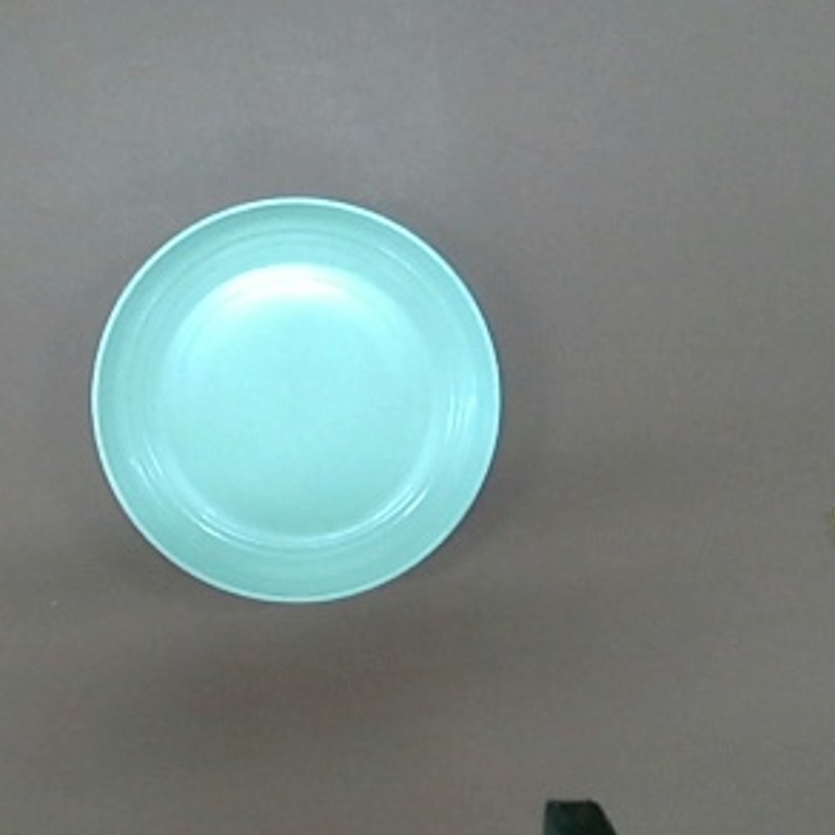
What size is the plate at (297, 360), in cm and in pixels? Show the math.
Physical span ≈ 19.6 cm
Edge pixels: (92, 400), (497, 400)
Span in the image = 497 − 92 = 405 px
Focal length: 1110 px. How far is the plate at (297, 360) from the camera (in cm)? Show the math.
Depth = focal length × physical span / span in the image = 1110 × 19.6 / 405 = 53.7 cm
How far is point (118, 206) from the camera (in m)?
0.550
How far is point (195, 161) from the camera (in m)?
0.548
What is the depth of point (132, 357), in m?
0.542
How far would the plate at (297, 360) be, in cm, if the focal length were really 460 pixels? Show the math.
Depth = focal length × physical span / span in the image = 460 × 19.6 / 405 = 22.3 cm
